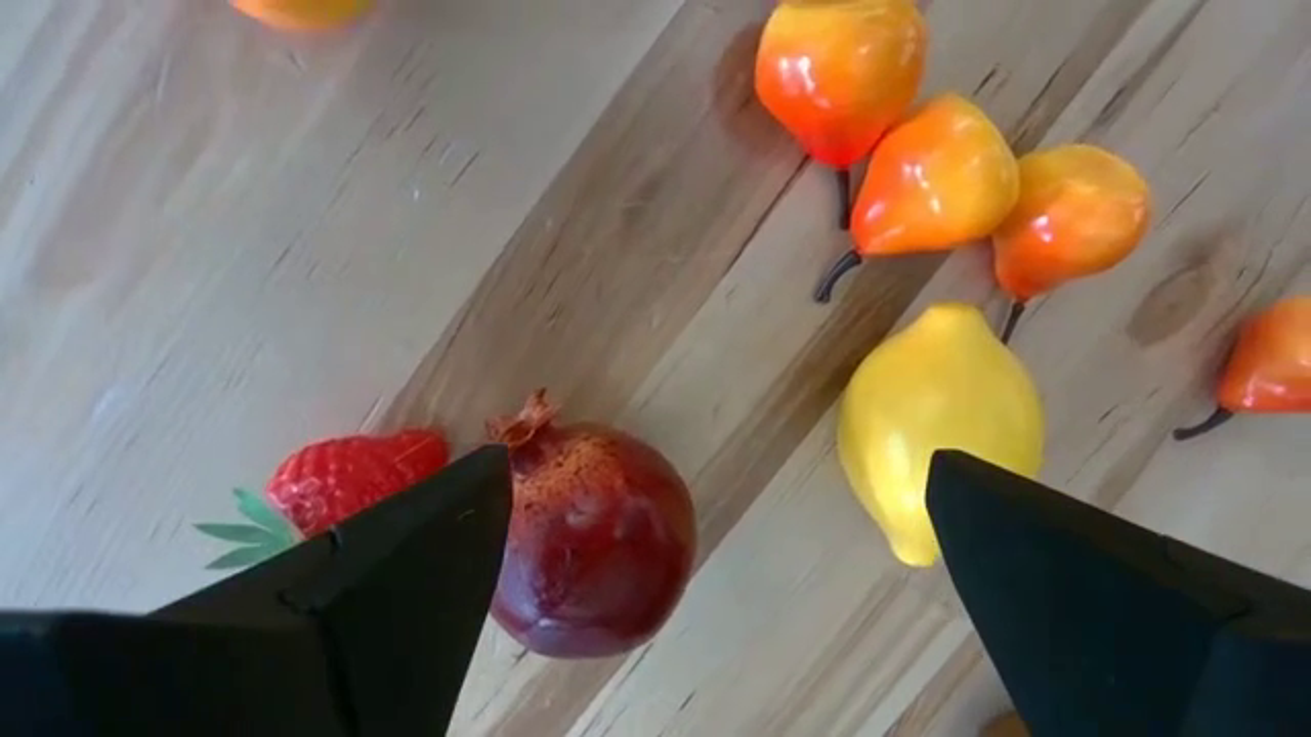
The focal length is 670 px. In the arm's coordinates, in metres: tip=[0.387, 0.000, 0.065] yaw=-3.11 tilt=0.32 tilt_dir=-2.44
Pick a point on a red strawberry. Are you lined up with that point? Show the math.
Red strawberry: pixel (359, 473)
Spot straight below the gripper: (646, 419)
Error right in the image ≈ -0.062 m
Error up in the image ≈ -0.004 m
Image right, in the arm's axes = (cos(yaw), sin(yaw)) = (cos(-3.11), sin(-3.11)) = (-1.000, -0.032)
Image up, in the arm's axes = (-sin(yaw), cos(yaw)) = (0.032, -1.000)
Move = error right × image right + error up × image up = -0.062 × (-1.000, -0.032) + (-0.004) × (0.032, -1.000) = (0.062, 0.006) m
Goal = tip + move = (0.387, 0.000) + (0.062, 0.006) = (0.449, 0.006) m
Length of the move = √(0.062² + 0.006²) = 0.062 m
Lined up (within 0.02 m)? 0.062 ≥ 0.02, so no
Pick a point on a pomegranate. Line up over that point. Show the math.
Pomegranate: pixel (597, 537)
Spot straight below the gripper: (646, 419)
Error right in the image ≈ -0.018 m
Error up in the image ≈ -0.013 m
Image right, in the arm's axes = (cos(yaw), sin(yaw)) = (cos(-3.11), sin(-3.11)) = (-1.000, -0.032)
Image up, in the arm's axes = (-sin(yaw), cos(yaw)) = (0.032, -1.000)
Move = error right × image right + error up × image up = -0.018 × (-1.000, -0.032) + (-0.013) × (0.032, -1.000) = (0.018, 0.014) m
Goal = tip + move = (0.387, 0.000) + (0.018, 0.014) = (0.405, 0.014) m
Length of the move = √(0.018² + 0.014²) = 0.023 m
Lined up before the move (within 0.02 m)? 0.023 ≥ 0.02, so no
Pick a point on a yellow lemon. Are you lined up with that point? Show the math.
Yellow lemon: pixel (937, 426)
Spot straight below the gripper: (646, 419)
Error right in the image ≈ 0.053 m
Error up in the image ≈ 0.003 m
Image right, in the arm's axes = (cos(yaw), sin(yaw)) = (cos(-3.11), sin(-3.11)) = (-1.000, -0.032)
Image up, in the arm's axes = (-sin(yaw), cos(yaw)) = (0.032, -1.000)
Move = error right × image right + error up × image up = 0.053 × (-1.000, -0.032) + 0.003 × (0.032, -1.000) = (-0.053, -0.005) m
Goal = tip + move = (0.387, 0.000) + (-0.053, -0.005) = (0.334, -0.005) m
Length of the move = √((-0.053)² + (-0.005)²) = 0.053 m
Lined up (within 0.02 m)? 0.053 ≥ 0.02, so no
